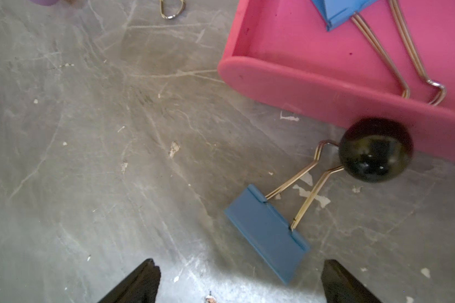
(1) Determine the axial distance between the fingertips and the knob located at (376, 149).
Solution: 1.8 centimetres
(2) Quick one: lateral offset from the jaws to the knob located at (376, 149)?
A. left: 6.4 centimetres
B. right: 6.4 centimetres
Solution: B.
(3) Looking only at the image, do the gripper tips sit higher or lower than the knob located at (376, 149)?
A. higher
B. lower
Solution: B.
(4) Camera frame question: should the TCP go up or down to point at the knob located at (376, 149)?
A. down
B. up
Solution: B.
